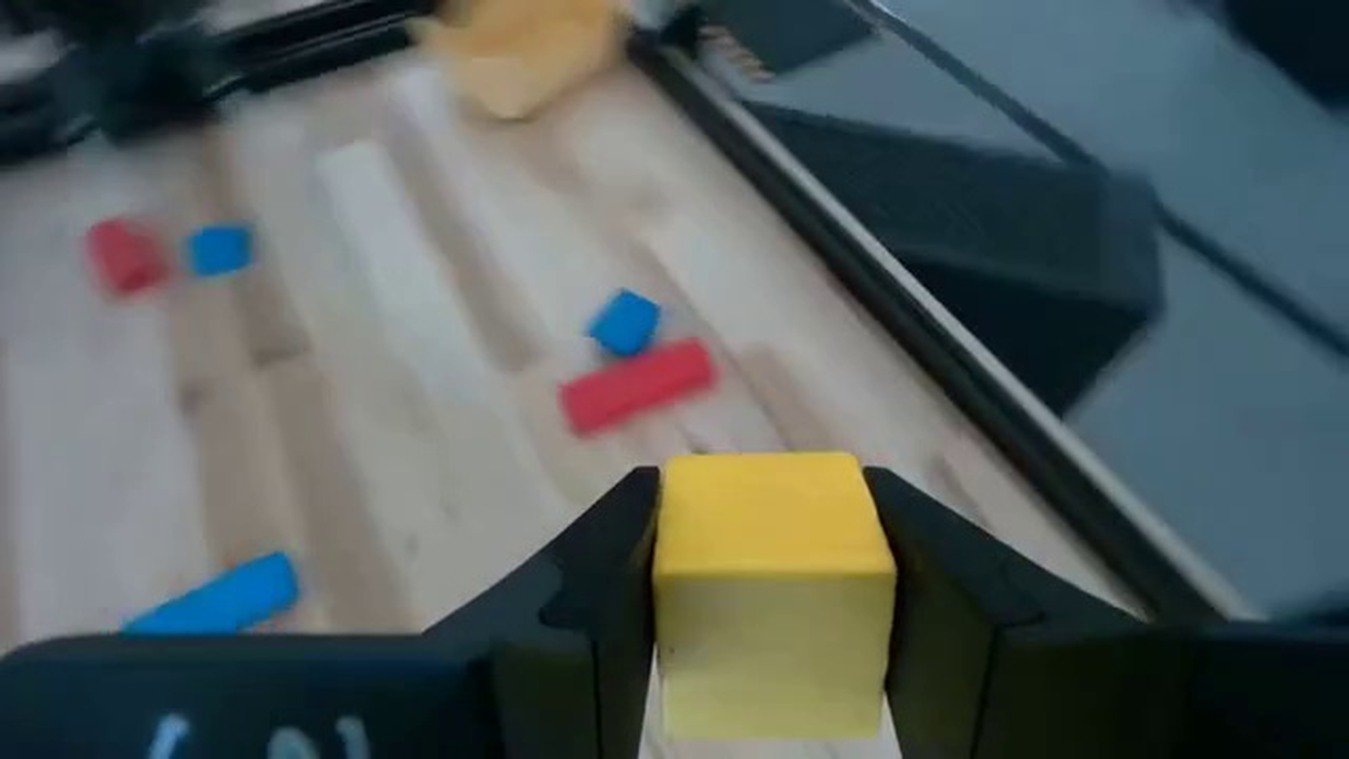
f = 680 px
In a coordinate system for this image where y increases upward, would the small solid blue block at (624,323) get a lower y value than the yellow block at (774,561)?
No.
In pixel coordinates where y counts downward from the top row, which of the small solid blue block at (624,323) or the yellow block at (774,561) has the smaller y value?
The small solid blue block.
